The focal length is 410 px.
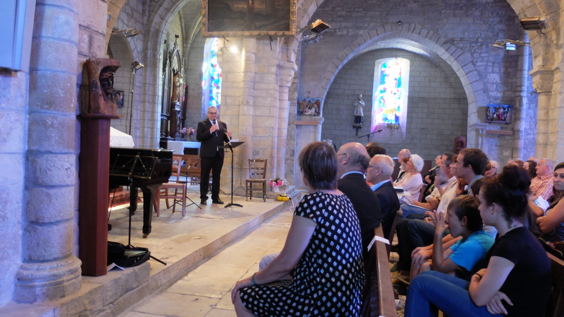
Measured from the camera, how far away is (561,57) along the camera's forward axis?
22.4 ft

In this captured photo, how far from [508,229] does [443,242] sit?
1011 millimetres

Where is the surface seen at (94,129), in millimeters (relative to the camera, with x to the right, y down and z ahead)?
(-1073, -168, 2340)

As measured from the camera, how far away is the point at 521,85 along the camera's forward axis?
12125mm

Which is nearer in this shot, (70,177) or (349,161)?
(70,177)

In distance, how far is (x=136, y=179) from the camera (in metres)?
3.44

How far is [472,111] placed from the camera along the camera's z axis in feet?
41.8

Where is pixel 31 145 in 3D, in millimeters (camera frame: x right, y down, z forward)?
(-1240, -63, 2021)

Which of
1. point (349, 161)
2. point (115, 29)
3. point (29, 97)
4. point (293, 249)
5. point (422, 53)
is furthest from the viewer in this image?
point (422, 53)

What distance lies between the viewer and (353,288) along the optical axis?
1650 mm

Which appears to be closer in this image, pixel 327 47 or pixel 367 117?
pixel 327 47

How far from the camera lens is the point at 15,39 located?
1.80m

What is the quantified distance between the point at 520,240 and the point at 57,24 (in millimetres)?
2353

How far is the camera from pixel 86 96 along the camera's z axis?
230 cm

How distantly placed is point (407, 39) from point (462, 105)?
12.1 feet

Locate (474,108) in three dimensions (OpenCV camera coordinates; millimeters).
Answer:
(5953, -1535, 12617)

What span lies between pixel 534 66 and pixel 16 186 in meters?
8.36

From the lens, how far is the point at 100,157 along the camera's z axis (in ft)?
7.82

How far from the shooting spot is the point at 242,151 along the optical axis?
25.6 feet

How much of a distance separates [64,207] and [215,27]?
19.0ft

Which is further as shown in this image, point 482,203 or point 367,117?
point 367,117

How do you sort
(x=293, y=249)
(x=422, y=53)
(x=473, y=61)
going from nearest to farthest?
(x=293, y=249)
(x=473, y=61)
(x=422, y=53)

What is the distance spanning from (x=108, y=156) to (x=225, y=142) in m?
3.71
